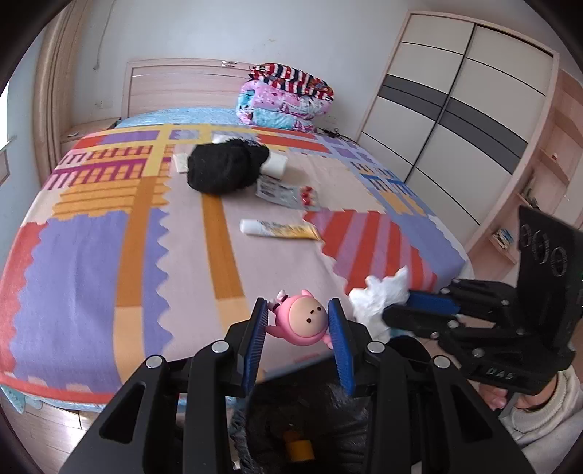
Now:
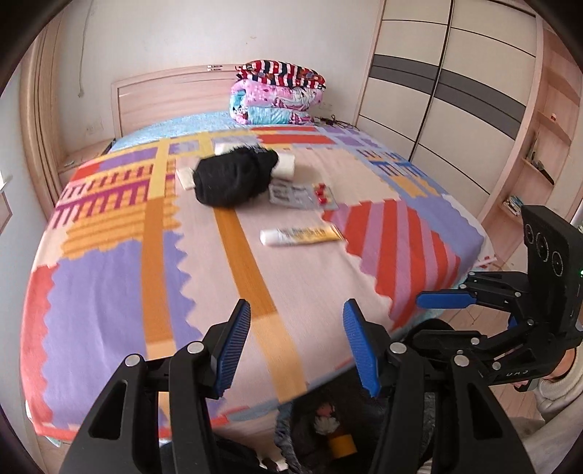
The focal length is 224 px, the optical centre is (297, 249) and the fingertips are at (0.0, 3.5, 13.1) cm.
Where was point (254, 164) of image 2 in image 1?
[245, 157]
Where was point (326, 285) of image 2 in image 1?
[296, 280]
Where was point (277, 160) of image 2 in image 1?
[268, 156]
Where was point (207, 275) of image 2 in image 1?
[184, 253]
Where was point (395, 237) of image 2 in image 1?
[373, 246]
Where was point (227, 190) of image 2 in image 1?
[217, 178]
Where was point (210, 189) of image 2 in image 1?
[201, 174]
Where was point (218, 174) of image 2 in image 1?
[210, 161]
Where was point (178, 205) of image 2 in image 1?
[169, 186]
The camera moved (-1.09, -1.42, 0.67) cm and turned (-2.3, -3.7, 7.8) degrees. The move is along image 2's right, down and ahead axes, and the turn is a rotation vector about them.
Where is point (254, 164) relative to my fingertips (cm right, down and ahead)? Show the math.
Same point in image 1: (245, 157)
Lens distortion: small
Corrected for the turn = (245, 157) rotated by (2.3, 3.7, -7.8) degrees = (247, 155)
Disparity in y = 155 - 164 = -9 px, too small to triangulate
Estimated depth ≈ 22.7 cm
Right of the camera ≈ -4.7 cm
Down from the camera ≈ -9.2 cm
Offset = (right, down, depth) - fingertips = (-4.7, -9.2, 22.7) - (0.0, 3.5, 13.1) = (-4.7, -12.7, 9.6) cm
Would closing now pinch that exact spot? no
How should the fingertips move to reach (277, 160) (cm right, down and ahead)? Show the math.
Same point in image 1: (268, 156)
Lens distortion: small
Corrected for the turn = (268, 156) rotated by (2.3, 3.7, -7.8) degrees = (269, 150)
Disparity in y = 150 - 160 = -10 px
Pixels from centre = 150 - 249 = -99 px
Depth = (focal length × move down - pixels from centre × move ahead) / disparity = (224 × (-1.42) - (-99) × 0.67) / (-10) = (-318.08 - (-66.33)) / (-10) = -251.75 / (-10) = 25.2 cm
Right of the camera ≈ -2.4 cm
Down from the camera ≈ -10.6 cm
Offset = (right, down, depth) - fingertips = (-2.4, -10.6, 25.2) - (0.0, 3.5, 13.1) = (-2.4, -14.1, 12.1) cm
Would closing now pinch that exact spot? no
